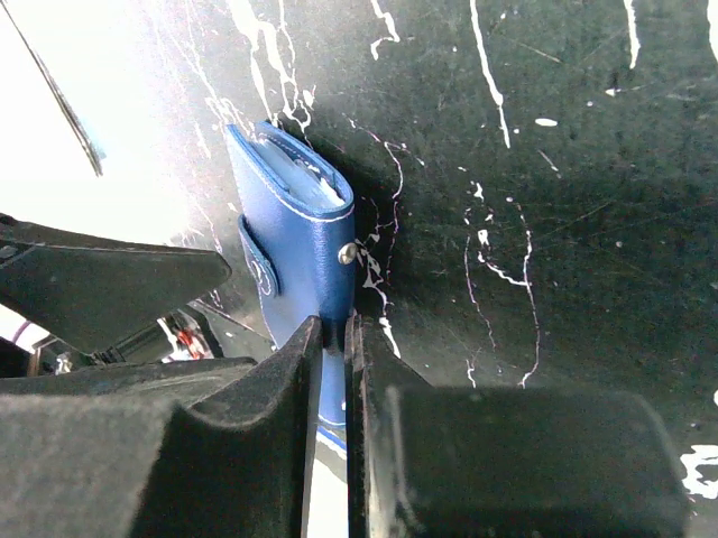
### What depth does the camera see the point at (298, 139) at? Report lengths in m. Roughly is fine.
Somewhere near 0.16 m.

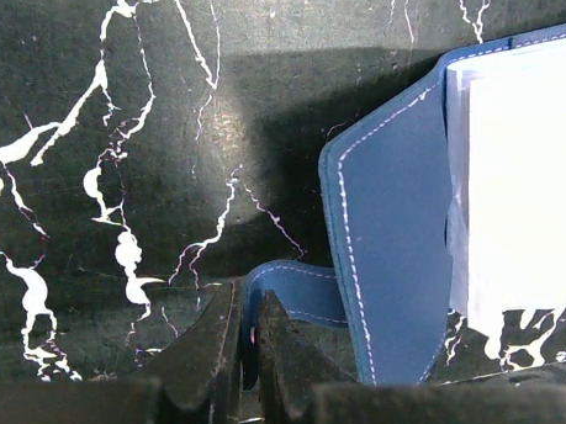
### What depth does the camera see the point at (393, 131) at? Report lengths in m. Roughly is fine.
Somewhere near 0.13 m.

